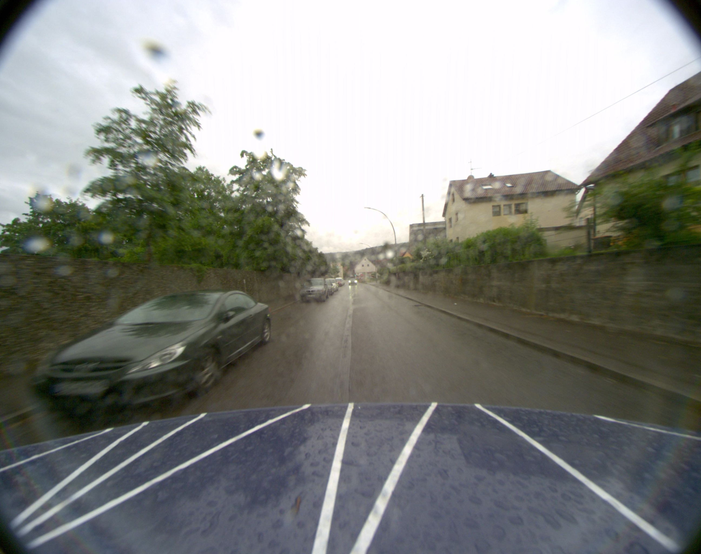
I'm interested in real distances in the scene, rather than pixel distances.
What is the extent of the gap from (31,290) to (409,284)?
23.8 m

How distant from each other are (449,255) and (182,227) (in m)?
15.2

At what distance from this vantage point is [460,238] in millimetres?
28087

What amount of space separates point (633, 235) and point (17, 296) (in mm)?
12572

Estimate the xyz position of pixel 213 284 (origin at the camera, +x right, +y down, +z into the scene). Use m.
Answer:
(-6.26, 0.20, 11.10)

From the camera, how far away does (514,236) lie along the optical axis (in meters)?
10.1

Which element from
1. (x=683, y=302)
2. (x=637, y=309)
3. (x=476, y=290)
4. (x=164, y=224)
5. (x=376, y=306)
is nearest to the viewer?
(x=683, y=302)

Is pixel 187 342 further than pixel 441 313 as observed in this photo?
No

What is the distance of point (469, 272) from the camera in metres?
12.4

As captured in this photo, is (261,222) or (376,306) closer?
(376,306)

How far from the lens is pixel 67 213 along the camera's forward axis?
30.0 metres

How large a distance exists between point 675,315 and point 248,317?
7.97 m

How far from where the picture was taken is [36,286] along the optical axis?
193 inches

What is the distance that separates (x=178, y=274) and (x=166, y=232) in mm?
1545

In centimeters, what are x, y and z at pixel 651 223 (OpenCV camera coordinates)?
(638, -119, 524)

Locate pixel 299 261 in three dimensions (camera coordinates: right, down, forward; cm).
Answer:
(-428, -148, 2003)

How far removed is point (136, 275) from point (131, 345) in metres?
5.46

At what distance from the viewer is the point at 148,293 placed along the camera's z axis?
757cm

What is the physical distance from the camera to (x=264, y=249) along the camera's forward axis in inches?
682

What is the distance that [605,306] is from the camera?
5.59m

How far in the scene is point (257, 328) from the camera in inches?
213

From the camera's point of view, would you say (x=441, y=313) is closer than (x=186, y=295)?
No

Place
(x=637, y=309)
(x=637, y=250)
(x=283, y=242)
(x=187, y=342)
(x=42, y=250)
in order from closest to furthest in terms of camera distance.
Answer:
(x=187, y=342) → (x=637, y=309) → (x=637, y=250) → (x=283, y=242) → (x=42, y=250)
